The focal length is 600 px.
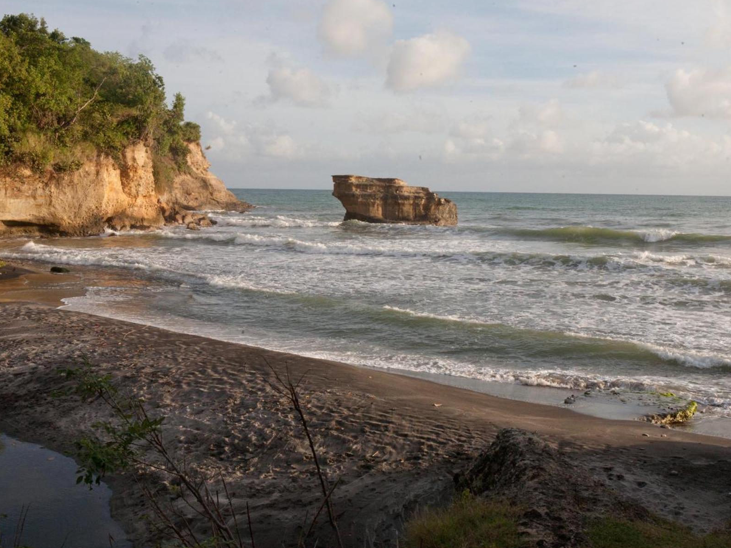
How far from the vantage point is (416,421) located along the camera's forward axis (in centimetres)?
760

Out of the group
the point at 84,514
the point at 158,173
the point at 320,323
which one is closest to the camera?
the point at 84,514

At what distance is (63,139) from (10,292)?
16.4 m

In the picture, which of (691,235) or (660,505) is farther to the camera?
(691,235)

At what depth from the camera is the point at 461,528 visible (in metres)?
4.22

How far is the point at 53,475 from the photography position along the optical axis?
21.1 ft

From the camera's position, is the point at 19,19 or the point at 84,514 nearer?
the point at 84,514

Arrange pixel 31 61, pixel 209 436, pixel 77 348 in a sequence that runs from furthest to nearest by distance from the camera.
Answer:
pixel 31 61 → pixel 77 348 → pixel 209 436

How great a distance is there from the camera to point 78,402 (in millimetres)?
8194

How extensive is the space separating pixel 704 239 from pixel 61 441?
3699 centimetres

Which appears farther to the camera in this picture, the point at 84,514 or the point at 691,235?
the point at 691,235

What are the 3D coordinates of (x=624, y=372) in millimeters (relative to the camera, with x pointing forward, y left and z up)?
(10936, -4724, -1799)

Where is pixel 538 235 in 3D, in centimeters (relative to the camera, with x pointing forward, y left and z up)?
(4009, -1163, 260)

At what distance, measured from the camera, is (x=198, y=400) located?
27.1 feet

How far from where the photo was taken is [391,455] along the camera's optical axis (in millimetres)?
6494

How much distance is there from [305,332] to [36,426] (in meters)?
6.78

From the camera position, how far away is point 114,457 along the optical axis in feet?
10.8

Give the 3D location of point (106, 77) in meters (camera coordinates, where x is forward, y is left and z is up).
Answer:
(35.51, 15.36, 11.65)

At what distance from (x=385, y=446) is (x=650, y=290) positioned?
14585mm

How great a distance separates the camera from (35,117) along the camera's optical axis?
28.8 m

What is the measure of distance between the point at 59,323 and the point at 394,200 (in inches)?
1408

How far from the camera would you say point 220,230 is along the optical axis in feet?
137

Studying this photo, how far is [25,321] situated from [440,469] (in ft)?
33.4
